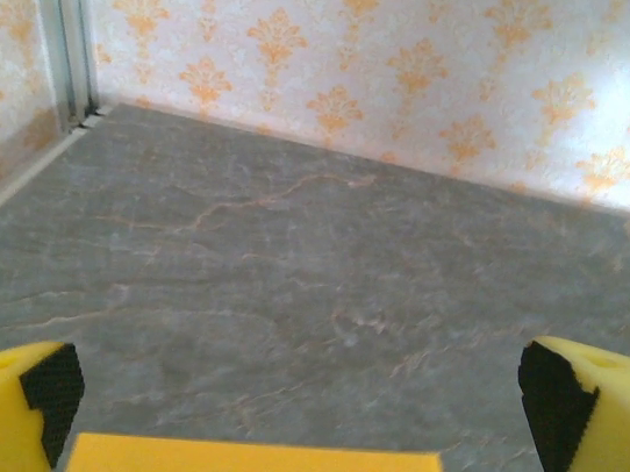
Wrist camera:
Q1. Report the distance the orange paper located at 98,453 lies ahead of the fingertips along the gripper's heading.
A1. Still 59 mm.

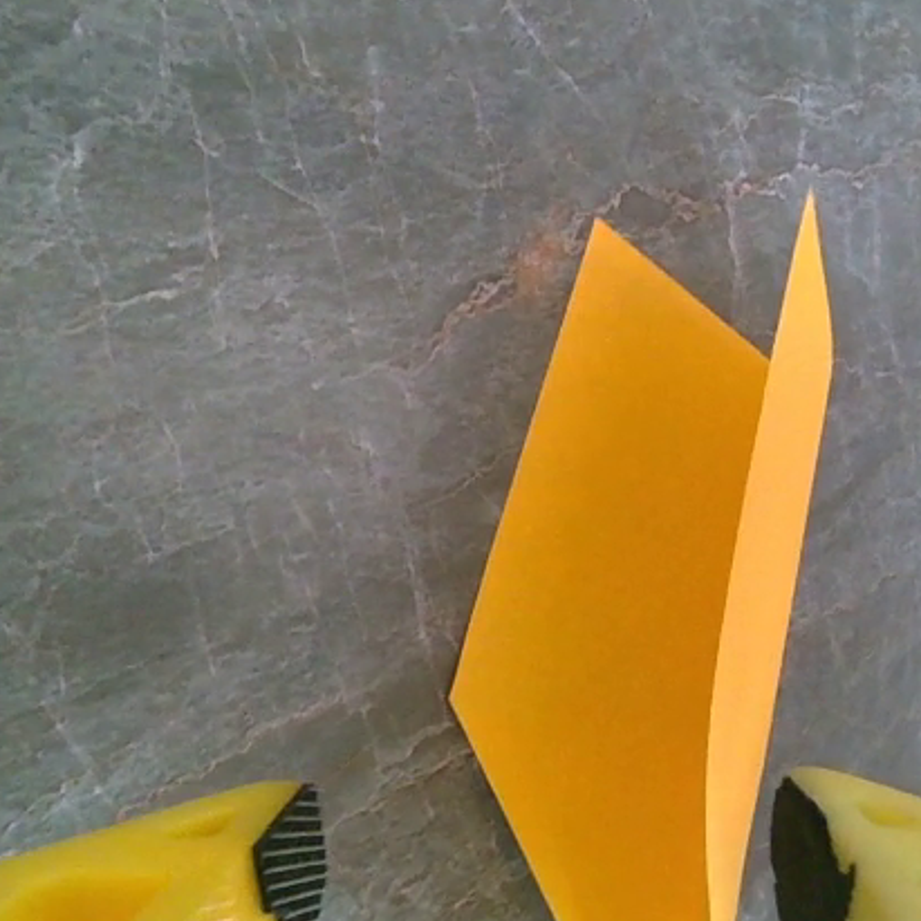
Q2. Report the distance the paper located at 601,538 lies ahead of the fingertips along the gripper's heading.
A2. Still 74 mm.

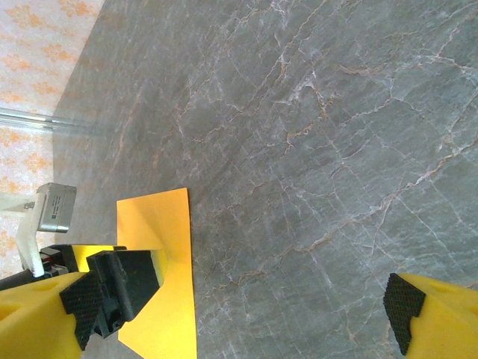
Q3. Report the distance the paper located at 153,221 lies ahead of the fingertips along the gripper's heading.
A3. Still 211 mm.

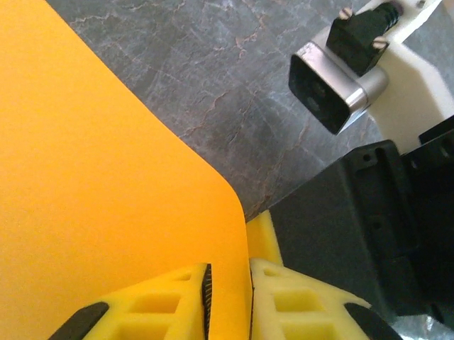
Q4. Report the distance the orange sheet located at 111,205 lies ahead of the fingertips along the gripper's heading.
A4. Still 27 mm.

